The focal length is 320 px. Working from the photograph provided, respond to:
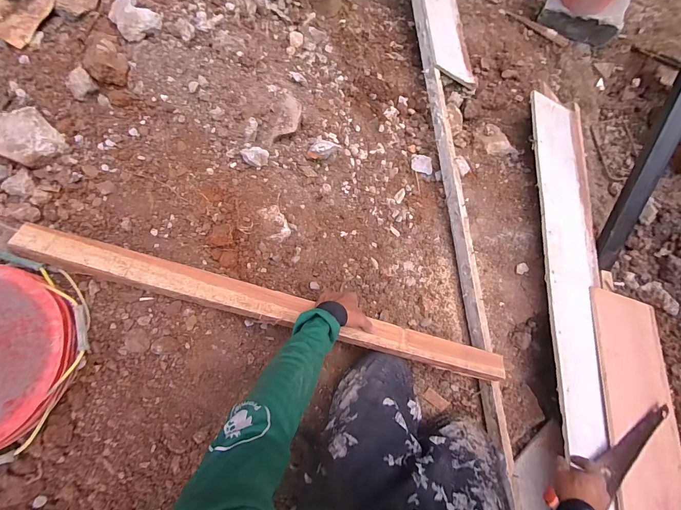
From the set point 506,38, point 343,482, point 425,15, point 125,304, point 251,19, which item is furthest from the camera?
point 506,38

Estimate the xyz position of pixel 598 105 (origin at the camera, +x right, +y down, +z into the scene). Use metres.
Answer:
(1.035, -0.601, 1.269)

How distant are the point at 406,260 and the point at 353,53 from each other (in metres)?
0.700

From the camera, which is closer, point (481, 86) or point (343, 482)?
point (343, 482)

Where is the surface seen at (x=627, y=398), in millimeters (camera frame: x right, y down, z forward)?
(756, 377, 840)

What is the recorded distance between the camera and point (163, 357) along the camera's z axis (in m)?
0.594

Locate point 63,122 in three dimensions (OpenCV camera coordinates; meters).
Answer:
(-0.561, -0.269, 0.640)

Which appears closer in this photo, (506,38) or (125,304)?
(125,304)

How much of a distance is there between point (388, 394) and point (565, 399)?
48.3 centimetres

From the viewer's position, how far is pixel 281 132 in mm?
820

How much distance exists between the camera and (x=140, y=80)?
67.3 centimetres

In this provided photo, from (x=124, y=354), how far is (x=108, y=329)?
58 mm

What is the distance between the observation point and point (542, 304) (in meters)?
0.903

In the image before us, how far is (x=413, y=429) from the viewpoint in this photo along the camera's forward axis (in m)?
0.629

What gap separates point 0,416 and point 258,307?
389 mm

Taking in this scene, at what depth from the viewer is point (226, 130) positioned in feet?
2.342

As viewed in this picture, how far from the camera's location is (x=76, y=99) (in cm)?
64.7

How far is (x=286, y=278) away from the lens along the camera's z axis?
743 mm

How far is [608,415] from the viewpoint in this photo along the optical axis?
31.88 inches

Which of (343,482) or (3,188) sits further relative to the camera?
(3,188)

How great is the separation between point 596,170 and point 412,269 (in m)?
0.865

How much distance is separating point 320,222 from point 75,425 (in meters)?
0.642

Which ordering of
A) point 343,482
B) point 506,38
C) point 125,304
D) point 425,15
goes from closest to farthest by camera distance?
point 343,482 < point 125,304 < point 425,15 < point 506,38
